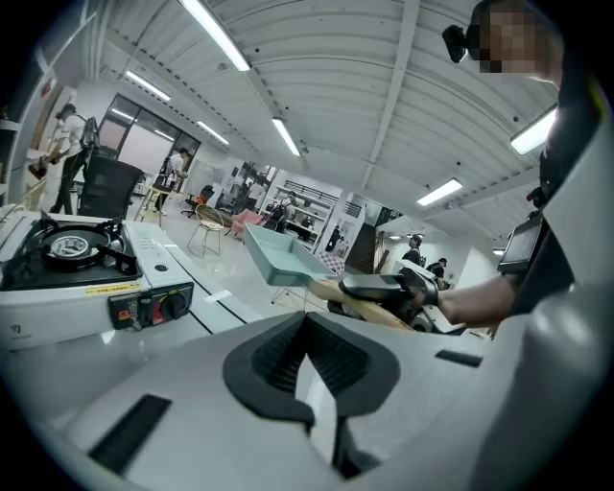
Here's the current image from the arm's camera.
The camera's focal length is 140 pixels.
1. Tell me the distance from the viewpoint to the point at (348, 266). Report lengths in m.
approx. 4.450 metres
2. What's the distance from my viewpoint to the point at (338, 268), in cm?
approx. 322.2 centimetres
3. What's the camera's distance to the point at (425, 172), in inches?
approx. 82.5 inches
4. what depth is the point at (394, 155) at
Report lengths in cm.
approx. 216.2 centimetres
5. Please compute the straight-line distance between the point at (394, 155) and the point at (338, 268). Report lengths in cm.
approx. 256.1 centimetres
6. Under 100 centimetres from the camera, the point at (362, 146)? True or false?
false
